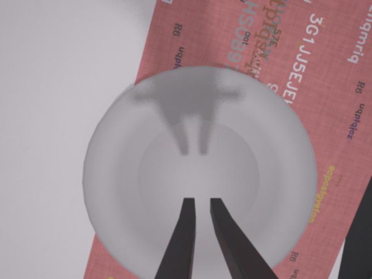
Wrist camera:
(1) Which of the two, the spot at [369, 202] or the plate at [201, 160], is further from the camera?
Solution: spot at [369, 202]
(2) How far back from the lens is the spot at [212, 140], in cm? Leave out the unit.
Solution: 20.7
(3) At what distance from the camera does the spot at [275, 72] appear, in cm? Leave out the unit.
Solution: 20.3
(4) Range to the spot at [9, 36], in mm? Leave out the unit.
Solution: 200
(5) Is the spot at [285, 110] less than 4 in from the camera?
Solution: no
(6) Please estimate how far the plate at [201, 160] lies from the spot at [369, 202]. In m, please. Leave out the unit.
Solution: 1.541
